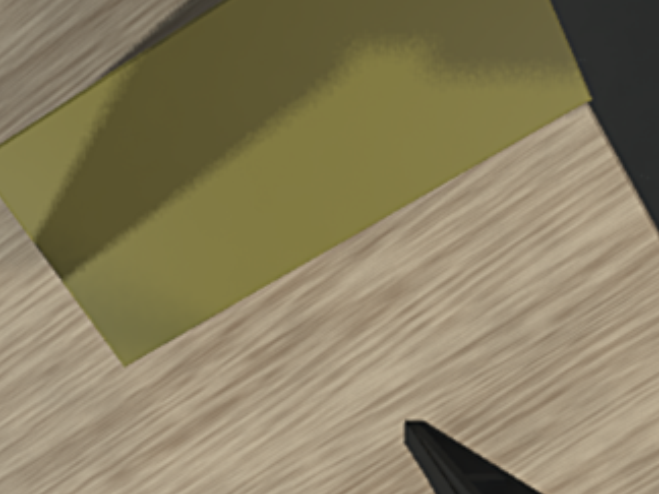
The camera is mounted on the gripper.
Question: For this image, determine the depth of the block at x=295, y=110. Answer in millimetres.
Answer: Looks like 132 millimetres.

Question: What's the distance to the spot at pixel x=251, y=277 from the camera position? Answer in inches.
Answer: 5.6 inches from the camera.

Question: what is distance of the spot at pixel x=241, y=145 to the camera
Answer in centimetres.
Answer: I'd estimate 13.1 centimetres.

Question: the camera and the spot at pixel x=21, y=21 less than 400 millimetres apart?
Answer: yes

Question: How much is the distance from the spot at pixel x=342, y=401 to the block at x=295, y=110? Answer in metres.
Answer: Estimated: 0.137 metres.

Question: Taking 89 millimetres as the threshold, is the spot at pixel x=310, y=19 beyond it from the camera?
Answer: yes

